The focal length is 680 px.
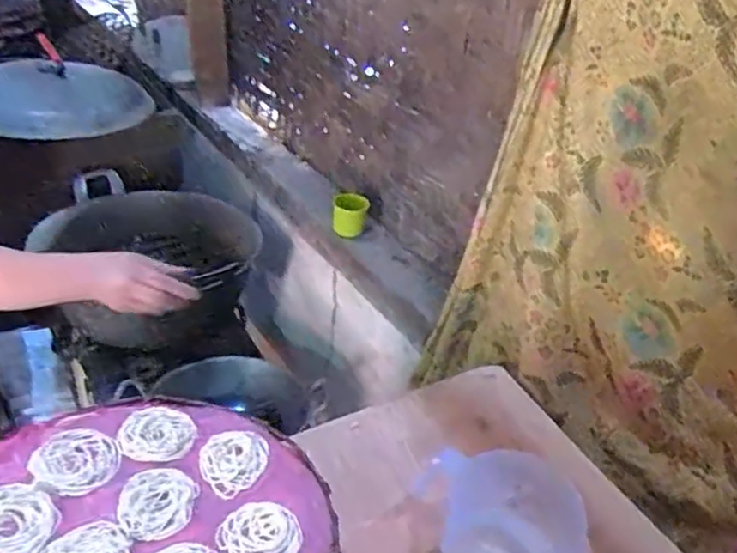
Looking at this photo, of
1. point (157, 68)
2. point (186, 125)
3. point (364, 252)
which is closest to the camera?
point (364, 252)

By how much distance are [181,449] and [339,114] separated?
1.093m

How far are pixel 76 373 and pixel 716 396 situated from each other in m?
1.393

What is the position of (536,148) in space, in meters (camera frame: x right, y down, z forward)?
(0.238, -0.180, 0.953)

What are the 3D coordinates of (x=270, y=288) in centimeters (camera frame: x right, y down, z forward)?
(-24.3, 3.1, 172.3)

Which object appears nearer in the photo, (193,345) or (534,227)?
(534,227)

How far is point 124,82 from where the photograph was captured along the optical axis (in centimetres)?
199.2

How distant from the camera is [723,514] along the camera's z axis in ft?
2.619

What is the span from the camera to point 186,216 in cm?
173.4

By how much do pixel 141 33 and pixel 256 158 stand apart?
0.730 meters

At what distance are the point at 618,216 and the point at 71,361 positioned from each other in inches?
51.42

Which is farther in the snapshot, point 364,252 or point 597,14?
point 364,252

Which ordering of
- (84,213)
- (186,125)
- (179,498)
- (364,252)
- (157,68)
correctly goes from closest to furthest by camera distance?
1. (179,498)
2. (364,252)
3. (84,213)
4. (186,125)
5. (157,68)

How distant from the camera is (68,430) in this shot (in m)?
0.765

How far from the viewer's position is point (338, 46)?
1.545 m

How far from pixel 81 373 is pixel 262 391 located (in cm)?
47.0

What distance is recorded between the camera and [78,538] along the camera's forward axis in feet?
2.172

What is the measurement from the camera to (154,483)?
28.37 inches

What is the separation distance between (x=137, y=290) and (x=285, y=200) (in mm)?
975

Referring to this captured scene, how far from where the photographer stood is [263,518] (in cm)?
68.5

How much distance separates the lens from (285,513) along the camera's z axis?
688 mm

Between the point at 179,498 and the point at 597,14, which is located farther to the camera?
the point at 597,14

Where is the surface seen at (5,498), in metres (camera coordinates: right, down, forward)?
(-0.355, 0.218, 0.691)
